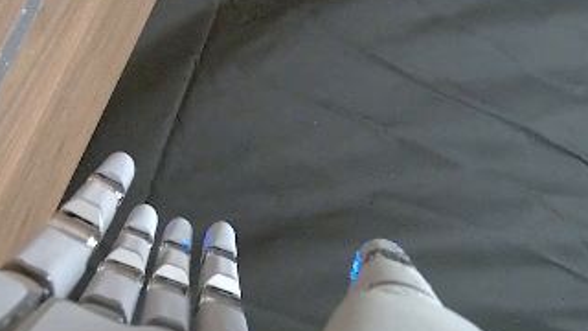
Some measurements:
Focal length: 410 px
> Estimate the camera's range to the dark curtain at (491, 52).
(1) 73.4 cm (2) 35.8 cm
(1) 73.4 cm
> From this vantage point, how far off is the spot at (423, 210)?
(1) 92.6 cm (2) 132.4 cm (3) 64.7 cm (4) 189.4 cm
(3) 64.7 cm
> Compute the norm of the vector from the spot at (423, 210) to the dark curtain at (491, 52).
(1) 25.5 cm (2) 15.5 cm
(1) 25.5 cm
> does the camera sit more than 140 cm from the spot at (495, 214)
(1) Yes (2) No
(2) No
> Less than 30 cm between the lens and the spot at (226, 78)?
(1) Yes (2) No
(2) No
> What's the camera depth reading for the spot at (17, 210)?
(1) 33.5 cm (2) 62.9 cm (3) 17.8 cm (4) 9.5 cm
(1) 33.5 cm
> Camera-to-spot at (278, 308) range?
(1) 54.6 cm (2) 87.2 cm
(1) 54.6 cm
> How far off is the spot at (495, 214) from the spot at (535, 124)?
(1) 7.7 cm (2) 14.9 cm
(2) 14.9 cm
